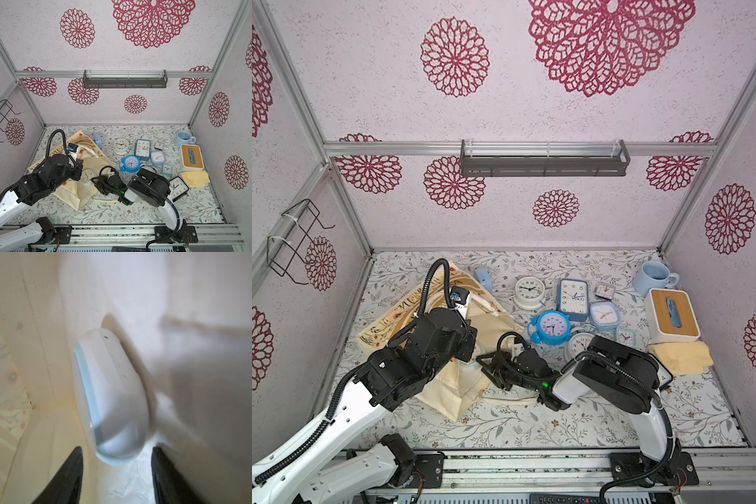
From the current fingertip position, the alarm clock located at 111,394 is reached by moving zero centimetres left, four centimetres up and zero centimetres forward.
